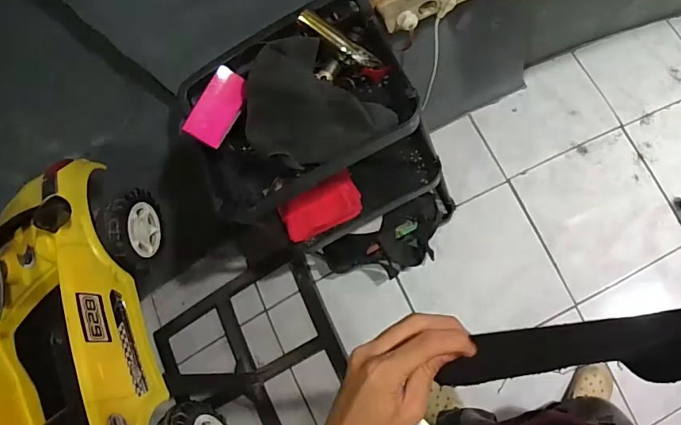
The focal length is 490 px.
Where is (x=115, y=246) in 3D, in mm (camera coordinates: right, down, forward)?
(-394, 40, 775)

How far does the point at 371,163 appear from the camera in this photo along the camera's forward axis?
1.172 m

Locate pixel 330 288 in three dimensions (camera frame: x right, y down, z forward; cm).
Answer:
(-2.8, 21.0, 135.1)

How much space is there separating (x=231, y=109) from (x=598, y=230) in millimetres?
967

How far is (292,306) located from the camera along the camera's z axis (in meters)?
1.399

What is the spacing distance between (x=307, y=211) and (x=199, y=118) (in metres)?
0.345

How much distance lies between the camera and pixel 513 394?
3.715 feet

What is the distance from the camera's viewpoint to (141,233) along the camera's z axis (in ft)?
2.692

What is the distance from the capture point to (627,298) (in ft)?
3.488

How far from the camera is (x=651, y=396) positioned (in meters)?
1.005

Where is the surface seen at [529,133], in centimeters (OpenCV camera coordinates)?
(52.7, -23.9, 130.8)

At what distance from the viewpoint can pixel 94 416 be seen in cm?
55.2

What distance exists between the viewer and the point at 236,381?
4.477ft

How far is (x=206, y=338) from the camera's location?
1.443 metres
